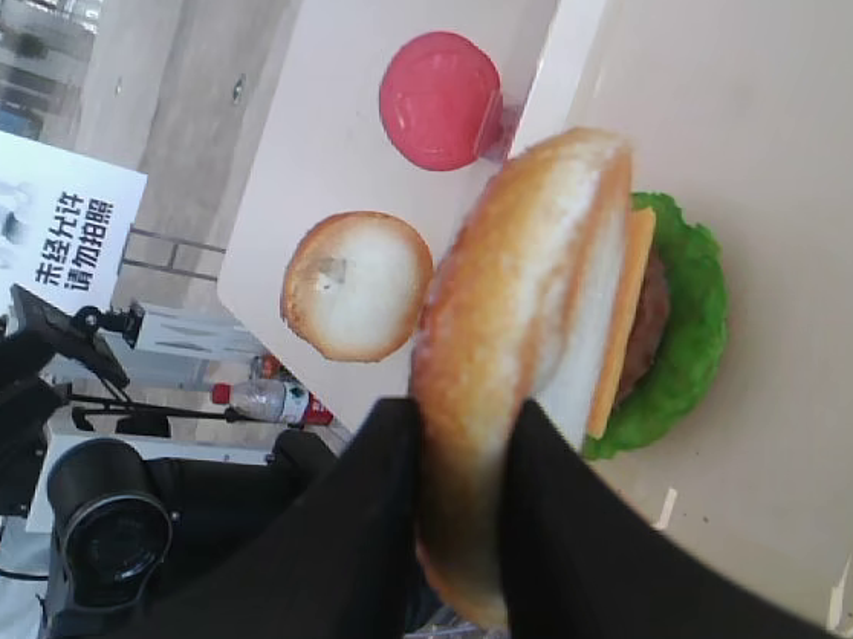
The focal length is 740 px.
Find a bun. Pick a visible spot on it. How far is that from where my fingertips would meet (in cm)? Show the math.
Where the fingertips would meet: pixel (455, 447), depth: about 12.2 cm
Bun: pixel (520, 303), depth: about 10.9 cm
Ahead = object depth - fingertip depth = 10.9 - 12.2 = -1.3 cm
Right of the fingertips: about 1.0 cm
Down from the fingertips: about -2.4 cm
Total distance = sqrt(ahead^2 + right^2 + down^2) = sqrt((-1.3)^2 + 1.0^2 + (-2.4)^2) = 2.9 cm
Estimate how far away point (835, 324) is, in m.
0.274
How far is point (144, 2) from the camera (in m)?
5.015
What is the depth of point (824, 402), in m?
0.271
